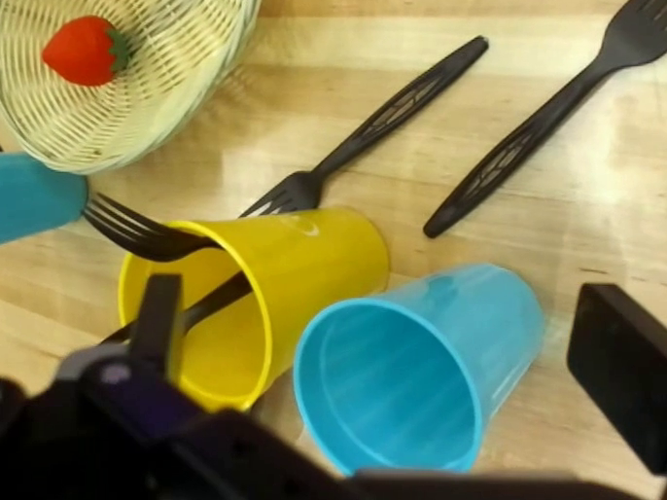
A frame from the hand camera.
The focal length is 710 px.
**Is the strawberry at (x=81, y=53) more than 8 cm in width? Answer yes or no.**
no

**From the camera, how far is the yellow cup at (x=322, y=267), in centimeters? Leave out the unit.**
32.4

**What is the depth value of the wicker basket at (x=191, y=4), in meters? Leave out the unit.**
0.433

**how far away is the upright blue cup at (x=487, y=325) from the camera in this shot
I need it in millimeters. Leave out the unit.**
275

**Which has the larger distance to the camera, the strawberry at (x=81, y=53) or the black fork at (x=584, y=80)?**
strawberry

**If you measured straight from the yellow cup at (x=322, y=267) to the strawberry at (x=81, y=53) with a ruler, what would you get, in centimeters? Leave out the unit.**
22.5

